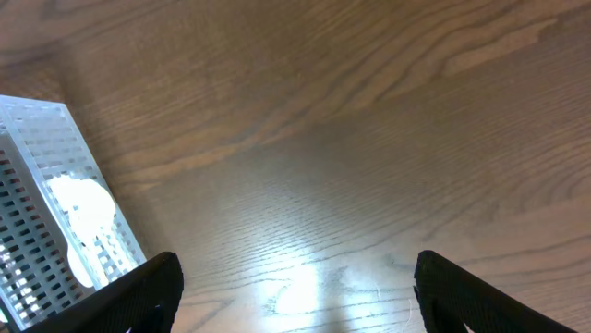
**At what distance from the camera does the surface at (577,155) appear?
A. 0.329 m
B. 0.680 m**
A

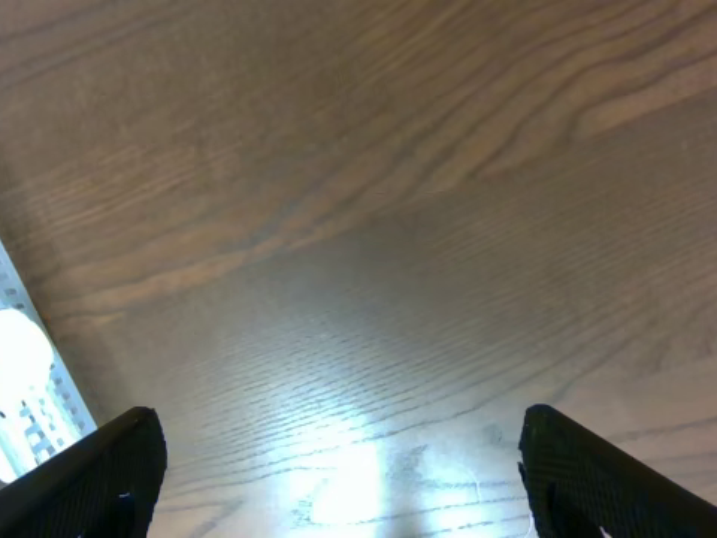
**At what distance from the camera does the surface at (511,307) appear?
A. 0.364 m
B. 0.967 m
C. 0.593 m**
A

